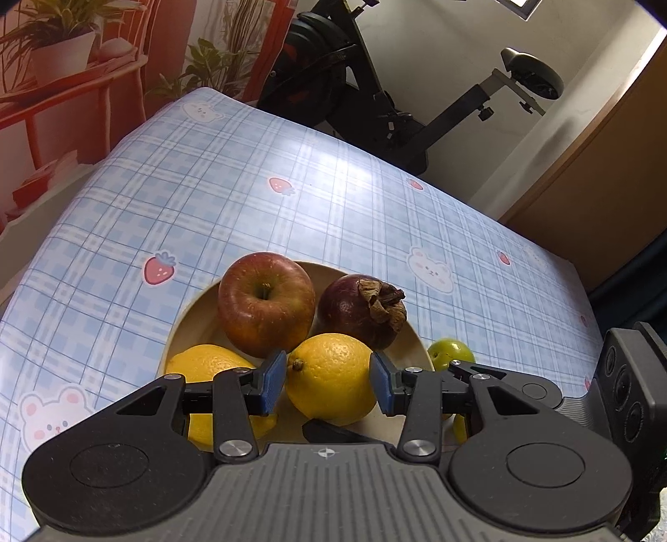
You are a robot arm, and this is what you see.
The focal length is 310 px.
Question: If you measured straight from pixel x=171, y=269 to pixel x=129, y=280 with a ruler, what would you get?
Answer: 3.6 cm

Question: I want the depth gap: how far behind pixel x=533, y=361 is pixel x=557, y=229?
Answer: 25.3 cm

Question: As seen in the photo, which lies farther from the camera: pixel x=482, y=203 or pixel x=171, y=269?
Answer: pixel x=482, y=203

Question: Which is nearer to the camera, would you say: pixel x=446, y=510 or pixel x=129, y=280?
Answer: pixel x=446, y=510

Question: Estimate, in the real 3D scene, the distance from pixel x=557, y=229 to pixel x=446, y=510.
Answer: 77.9 cm

Question: I'd like the distance from the camera to pixel x=80, y=367.
Answer: 15.2 cm

